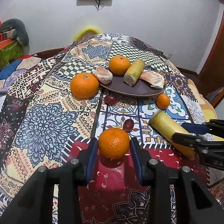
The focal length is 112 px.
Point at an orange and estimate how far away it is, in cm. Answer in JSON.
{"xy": [113, 143], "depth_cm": 11.0}
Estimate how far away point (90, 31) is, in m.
1.108
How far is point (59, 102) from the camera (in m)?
0.220
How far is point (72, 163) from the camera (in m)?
0.072
